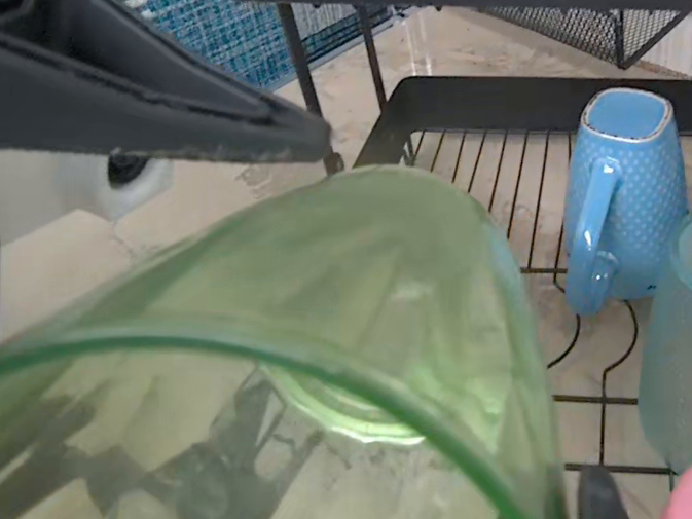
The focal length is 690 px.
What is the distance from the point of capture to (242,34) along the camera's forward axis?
0.79m

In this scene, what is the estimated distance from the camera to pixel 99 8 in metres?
0.17

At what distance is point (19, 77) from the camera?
0.431ft

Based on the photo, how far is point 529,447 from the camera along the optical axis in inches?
3.41

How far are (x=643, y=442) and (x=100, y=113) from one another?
33.4 cm

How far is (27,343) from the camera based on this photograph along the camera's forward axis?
3.74 inches

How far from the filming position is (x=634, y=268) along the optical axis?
16.04 inches

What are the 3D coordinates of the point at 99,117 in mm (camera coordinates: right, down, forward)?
(-41, -24, 138)

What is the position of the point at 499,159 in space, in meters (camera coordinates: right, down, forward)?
(0.126, -0.076, 0.568)

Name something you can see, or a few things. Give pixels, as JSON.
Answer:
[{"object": "translucent green cup", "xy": [223, 429]}]

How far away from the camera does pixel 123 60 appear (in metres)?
0.17

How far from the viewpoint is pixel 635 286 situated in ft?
1.37
